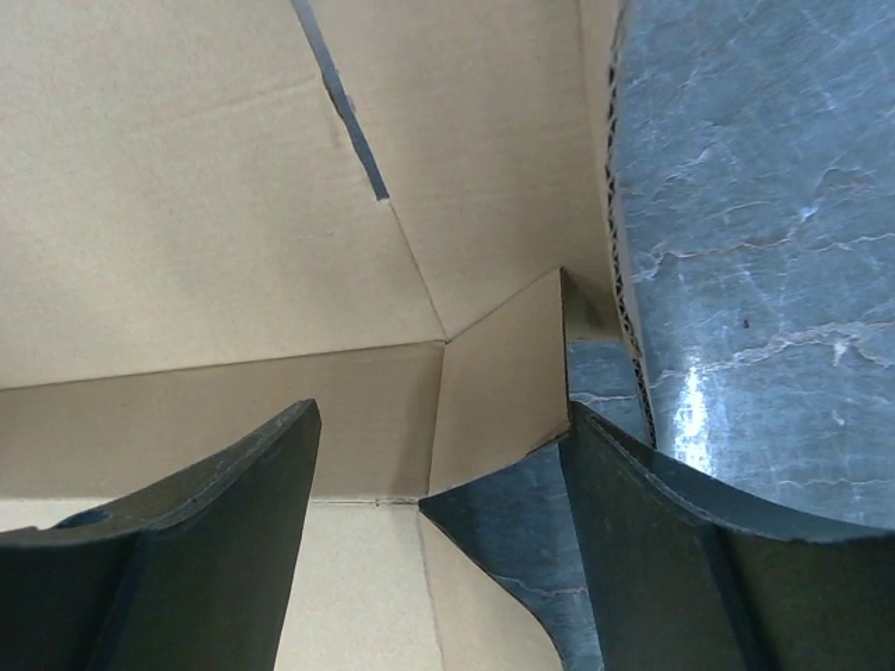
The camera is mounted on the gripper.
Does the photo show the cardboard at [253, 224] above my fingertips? yes
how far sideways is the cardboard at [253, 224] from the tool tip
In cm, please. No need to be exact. left by 6
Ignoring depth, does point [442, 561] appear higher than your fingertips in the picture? no
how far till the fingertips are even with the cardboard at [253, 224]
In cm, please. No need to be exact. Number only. 6
